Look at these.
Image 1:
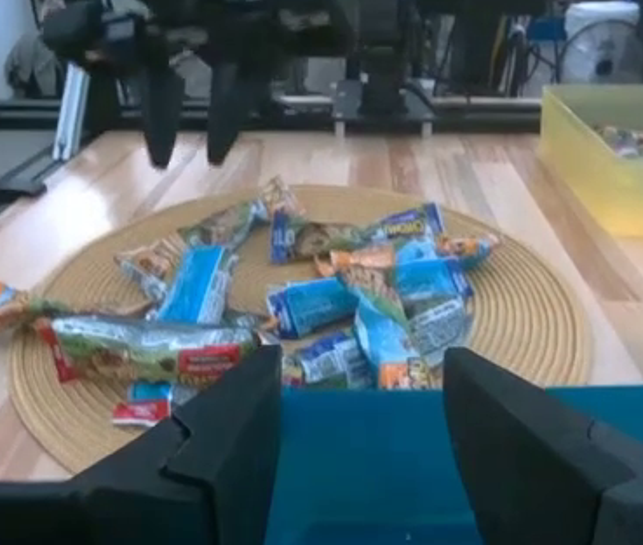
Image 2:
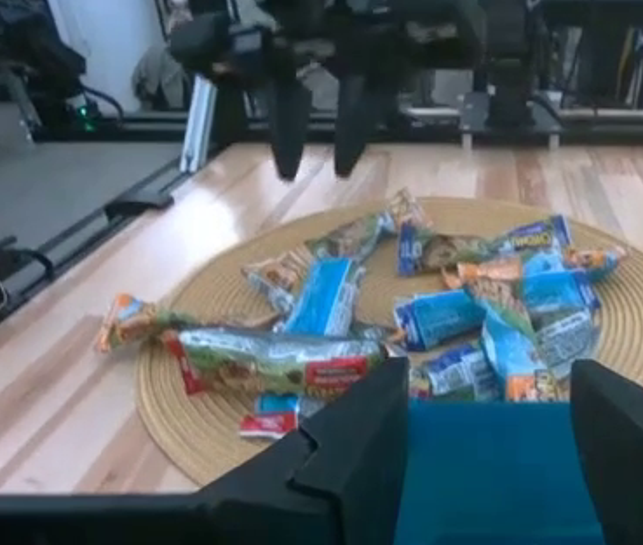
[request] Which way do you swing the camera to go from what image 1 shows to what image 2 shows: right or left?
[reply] left
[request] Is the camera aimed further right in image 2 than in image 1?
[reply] no
